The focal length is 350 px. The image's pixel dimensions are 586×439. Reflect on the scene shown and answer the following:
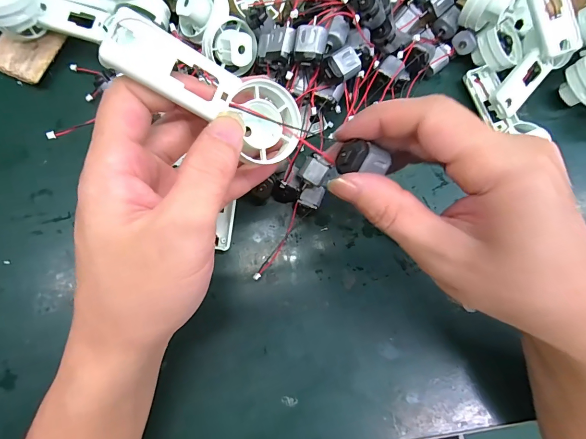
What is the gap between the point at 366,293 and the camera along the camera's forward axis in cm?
26.9

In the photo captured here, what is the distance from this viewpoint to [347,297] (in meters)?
0.267

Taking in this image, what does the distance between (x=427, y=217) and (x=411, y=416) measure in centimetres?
16.9

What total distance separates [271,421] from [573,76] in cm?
35.1

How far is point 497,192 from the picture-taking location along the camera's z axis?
14.2 cm

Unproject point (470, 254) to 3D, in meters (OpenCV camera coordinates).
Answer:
(0.073, 0.015, 0.153)

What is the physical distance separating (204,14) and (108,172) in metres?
0.175

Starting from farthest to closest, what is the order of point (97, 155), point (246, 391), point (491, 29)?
point (491, 29) > point (246, 391) > point (97, 155)

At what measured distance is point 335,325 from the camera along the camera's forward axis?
0.860 feet

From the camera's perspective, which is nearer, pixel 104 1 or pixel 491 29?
pixel 104 1

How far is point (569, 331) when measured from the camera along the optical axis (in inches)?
6.36

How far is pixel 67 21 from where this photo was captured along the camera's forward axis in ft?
0.805

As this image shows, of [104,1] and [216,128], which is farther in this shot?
[104,1]

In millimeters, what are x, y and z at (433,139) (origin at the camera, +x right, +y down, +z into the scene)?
(58, -33, 152)

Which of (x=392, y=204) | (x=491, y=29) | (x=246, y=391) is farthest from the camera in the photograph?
(x=491, y=29)

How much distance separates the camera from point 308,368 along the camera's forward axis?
0.831ft

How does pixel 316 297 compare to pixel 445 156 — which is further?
pixel 316 297

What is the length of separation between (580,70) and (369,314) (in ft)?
0.821

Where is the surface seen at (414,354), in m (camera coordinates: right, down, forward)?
(0.088, 0.100, 0.265)

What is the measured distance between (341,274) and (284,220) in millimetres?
60

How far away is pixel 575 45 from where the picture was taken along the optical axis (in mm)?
282

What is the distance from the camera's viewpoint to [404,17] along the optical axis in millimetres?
292

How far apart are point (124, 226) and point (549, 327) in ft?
0.608
